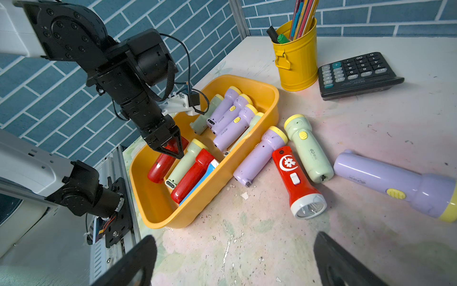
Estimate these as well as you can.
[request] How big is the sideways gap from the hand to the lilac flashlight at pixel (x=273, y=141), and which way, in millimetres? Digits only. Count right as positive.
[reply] +80
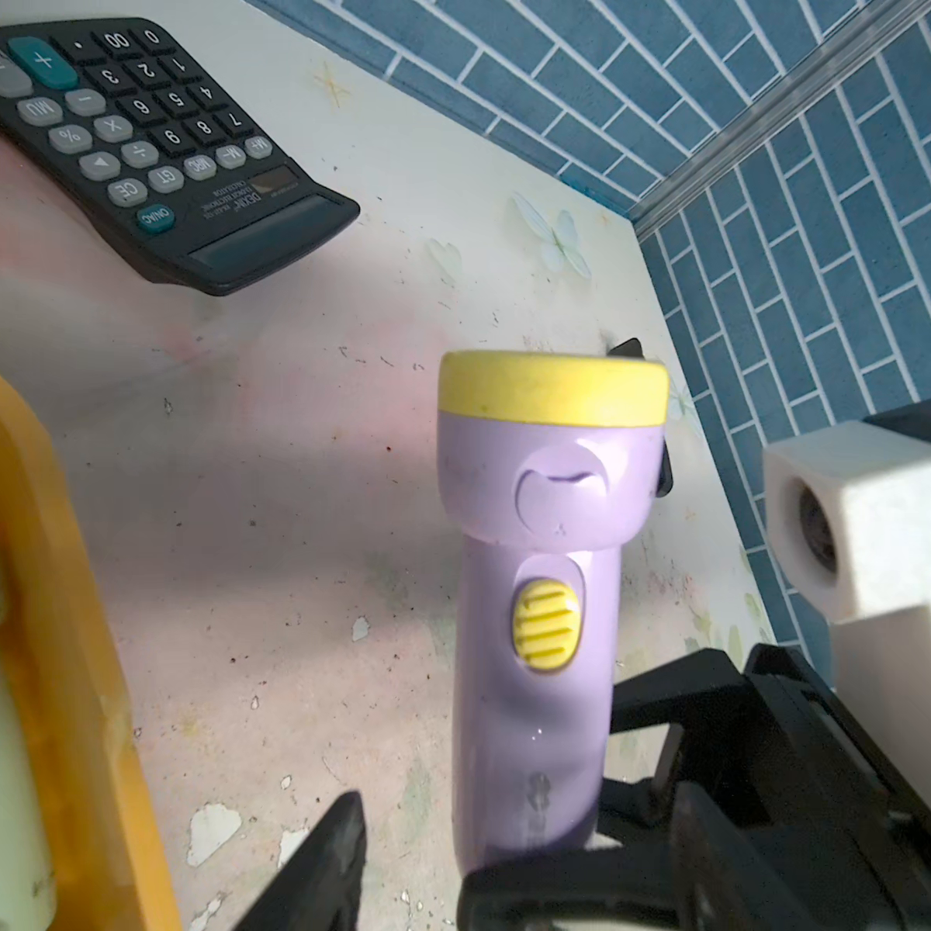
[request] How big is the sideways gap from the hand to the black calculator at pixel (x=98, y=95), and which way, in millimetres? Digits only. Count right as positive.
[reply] -195
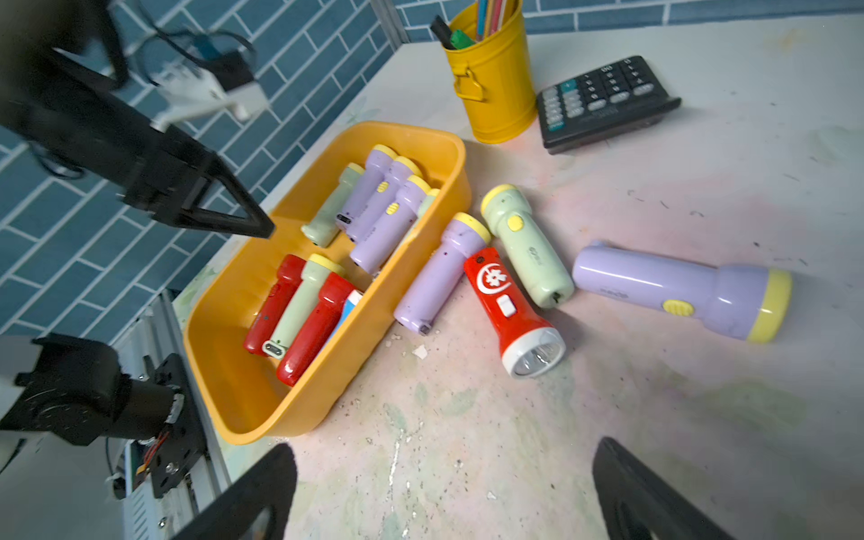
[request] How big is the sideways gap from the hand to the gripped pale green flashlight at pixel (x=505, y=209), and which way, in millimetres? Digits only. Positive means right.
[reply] +65
